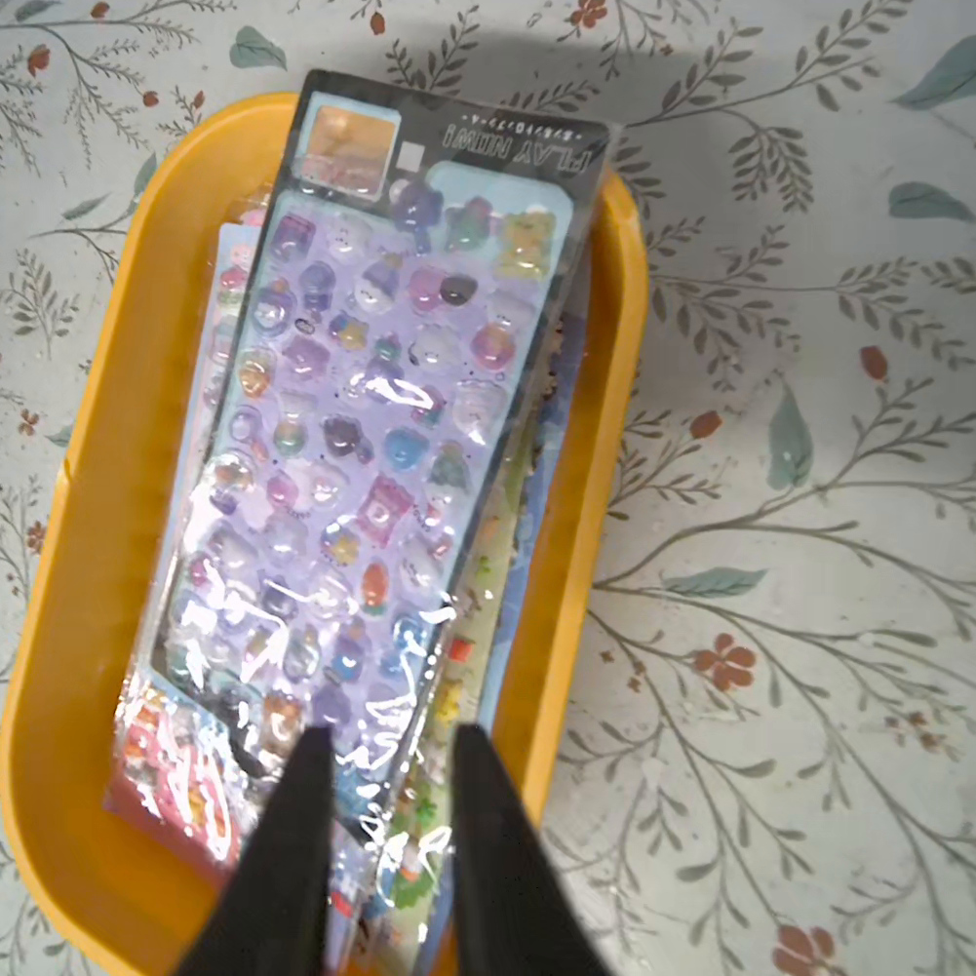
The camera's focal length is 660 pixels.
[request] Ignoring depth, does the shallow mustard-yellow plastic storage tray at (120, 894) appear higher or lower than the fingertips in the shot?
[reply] lower
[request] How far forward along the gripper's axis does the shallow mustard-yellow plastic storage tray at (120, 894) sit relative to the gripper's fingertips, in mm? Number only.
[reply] 54
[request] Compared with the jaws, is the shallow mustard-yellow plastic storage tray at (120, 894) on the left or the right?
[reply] left
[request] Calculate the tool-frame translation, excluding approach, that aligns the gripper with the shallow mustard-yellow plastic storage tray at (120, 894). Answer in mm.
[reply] 88 left, then 135 down
